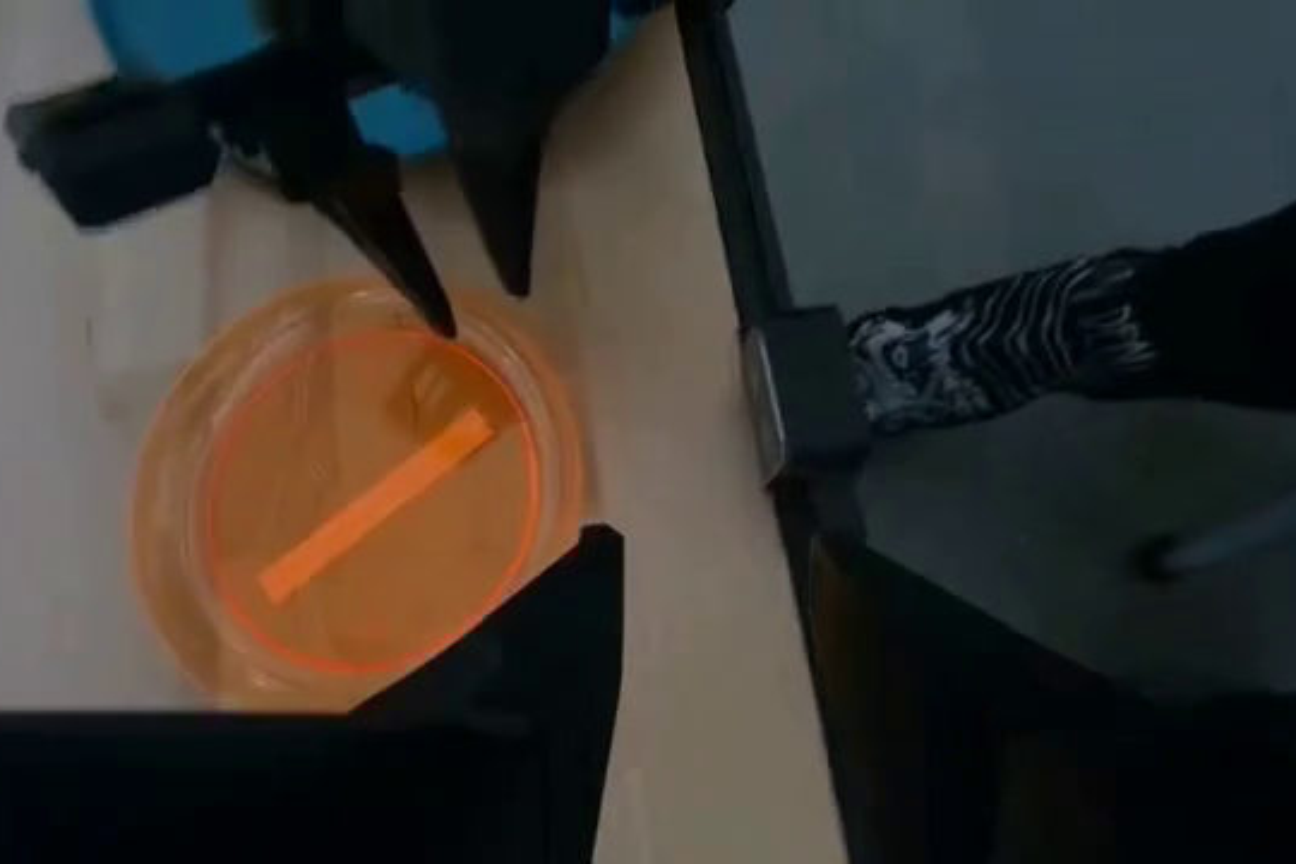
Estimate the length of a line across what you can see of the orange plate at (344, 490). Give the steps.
Actual size ≈ 15.0 cm
Edges: (152, 610), (537, 353)
Size in pixels = √((537 - 152)² + (610 - 353)²) = 463 px
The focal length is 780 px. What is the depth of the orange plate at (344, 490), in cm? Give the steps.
Depth = focal length × actual size / size in pixels = 780 × 15.0 / 463 = 25.3 cm
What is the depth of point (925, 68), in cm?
106.3
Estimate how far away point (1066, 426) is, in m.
0.947
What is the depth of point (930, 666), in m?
0.071
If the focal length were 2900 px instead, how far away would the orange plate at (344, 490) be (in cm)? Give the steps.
Depth = focal length × actual size / size in pixels = 2900 × 15.0 / 463 = 94.0 cm
